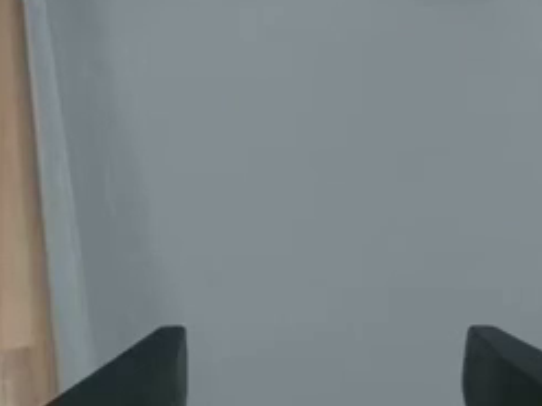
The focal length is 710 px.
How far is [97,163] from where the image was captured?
0.870 ft

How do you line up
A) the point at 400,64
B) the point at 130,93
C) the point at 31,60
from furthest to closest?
the point at 400,64 > the point at 130,93 > the point at 31,60

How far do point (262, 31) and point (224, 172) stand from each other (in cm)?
10.9

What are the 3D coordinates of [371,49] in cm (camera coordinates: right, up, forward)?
(4.8, 7.3, 34.6)

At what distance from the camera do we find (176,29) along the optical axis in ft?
1.129

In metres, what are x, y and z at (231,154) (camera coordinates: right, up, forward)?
(-0.015, 0.018, 0.277)

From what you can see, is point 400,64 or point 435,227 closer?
point 435,227

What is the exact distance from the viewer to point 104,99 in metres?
0.296

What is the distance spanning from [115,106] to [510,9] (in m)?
0.225

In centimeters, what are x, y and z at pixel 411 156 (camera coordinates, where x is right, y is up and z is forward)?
(5.6, 1.8, 28.5)

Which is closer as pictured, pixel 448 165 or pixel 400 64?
pixel 448 165

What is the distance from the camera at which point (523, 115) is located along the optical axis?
12.36 inches

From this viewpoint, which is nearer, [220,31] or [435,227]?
[435,227]

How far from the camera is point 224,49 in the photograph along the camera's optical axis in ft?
1.097

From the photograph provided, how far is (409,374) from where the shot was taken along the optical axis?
8.18 inches

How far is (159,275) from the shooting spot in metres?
0.228

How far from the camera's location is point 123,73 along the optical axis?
31.1 centimetres

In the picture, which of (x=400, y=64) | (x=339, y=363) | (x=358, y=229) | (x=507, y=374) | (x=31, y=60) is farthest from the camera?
(x=400, y=64)

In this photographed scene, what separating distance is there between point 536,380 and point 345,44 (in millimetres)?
280

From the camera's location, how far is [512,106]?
0.318 m

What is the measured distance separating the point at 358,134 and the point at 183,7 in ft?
0.410

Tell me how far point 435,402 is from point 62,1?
263 millimetres

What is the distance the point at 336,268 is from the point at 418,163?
6.9 cm
